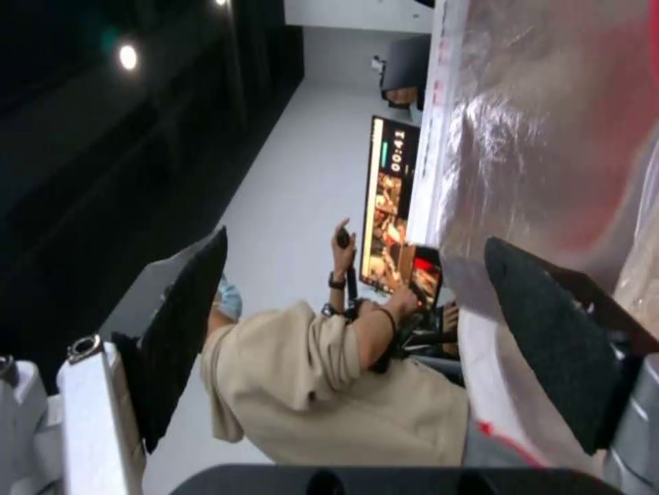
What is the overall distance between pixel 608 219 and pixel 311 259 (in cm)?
340.8

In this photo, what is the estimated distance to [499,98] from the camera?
14.70 inches

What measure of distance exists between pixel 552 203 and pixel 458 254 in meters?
0.109

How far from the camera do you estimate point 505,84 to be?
1.204ft

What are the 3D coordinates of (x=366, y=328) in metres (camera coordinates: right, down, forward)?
(0.095, 0.160, 0.884)

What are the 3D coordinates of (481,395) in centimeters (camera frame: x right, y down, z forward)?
(10.7, 7.9, 23.7)

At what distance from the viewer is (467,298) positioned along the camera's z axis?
0.319m

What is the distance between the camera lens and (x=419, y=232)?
0.412 metres

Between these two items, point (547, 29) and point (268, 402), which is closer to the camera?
point (547, 29)

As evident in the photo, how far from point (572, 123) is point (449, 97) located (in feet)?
0.420

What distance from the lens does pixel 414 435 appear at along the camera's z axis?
81.8 cm

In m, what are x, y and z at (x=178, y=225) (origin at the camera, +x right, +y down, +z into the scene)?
(-1.775, -0.199, 3.884)

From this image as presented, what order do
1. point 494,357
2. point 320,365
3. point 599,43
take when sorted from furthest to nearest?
1. point 320,365
2. point 599,43
3. point 494,357

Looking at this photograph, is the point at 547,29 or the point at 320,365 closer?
the point at 547,29

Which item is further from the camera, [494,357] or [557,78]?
[557,78]

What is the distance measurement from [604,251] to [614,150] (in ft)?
0.259

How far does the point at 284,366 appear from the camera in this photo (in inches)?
33.53

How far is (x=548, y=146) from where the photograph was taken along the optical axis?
14.38 inches

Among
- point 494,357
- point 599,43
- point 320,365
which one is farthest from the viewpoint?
point 320,365

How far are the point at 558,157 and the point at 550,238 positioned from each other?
67 millimetres

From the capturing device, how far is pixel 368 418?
0.836 metres

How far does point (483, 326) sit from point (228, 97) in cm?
522.3

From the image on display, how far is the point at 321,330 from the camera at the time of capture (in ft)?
2.915
